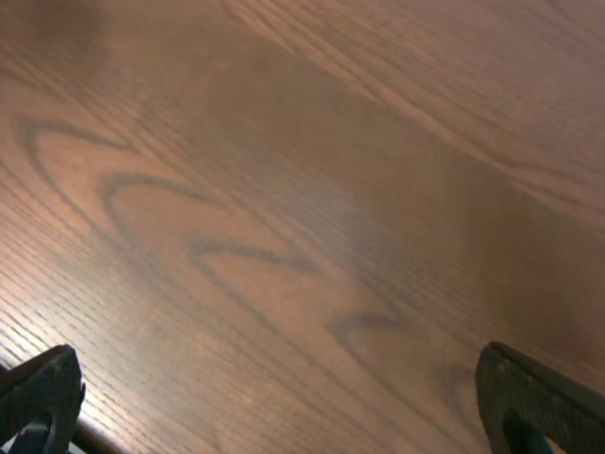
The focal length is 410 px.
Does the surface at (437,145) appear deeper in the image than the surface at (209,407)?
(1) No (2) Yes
(2)
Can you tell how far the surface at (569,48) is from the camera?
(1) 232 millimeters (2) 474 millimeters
(2)
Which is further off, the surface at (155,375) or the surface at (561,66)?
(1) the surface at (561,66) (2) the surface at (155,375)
(1)
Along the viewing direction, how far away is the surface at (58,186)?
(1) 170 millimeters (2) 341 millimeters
(2)
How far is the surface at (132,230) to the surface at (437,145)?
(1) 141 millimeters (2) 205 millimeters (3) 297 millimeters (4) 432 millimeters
(3)
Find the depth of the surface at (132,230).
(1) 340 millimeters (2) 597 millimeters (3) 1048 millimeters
(1)
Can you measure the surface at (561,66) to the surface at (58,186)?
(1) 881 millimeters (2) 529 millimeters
(2)
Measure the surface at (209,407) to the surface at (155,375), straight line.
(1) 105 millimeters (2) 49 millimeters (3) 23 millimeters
(2)
